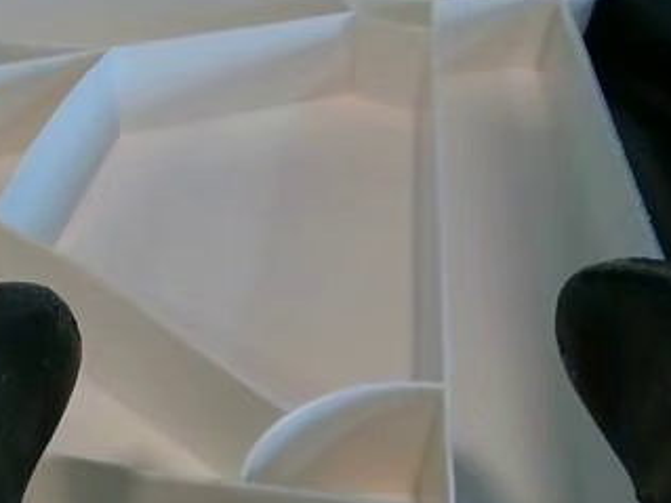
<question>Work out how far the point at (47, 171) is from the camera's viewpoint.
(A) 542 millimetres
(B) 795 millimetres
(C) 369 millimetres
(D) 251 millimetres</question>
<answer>(D) 251 millimetres</answer>
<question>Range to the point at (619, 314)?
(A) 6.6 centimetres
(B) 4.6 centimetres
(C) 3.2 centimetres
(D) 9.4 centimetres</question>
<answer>(D) 9.4 centimetres</answer>
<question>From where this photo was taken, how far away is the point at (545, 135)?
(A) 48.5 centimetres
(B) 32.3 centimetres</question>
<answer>(B) 32.3 centimetres</answer>
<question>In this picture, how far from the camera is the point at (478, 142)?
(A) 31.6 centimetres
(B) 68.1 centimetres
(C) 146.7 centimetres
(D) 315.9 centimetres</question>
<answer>(A) 31.6 centimetres</answer>
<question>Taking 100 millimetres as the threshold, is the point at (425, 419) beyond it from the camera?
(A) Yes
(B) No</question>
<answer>(A) Yes</answer>
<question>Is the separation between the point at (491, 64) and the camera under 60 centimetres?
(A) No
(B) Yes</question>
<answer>(B) Yes</answer>
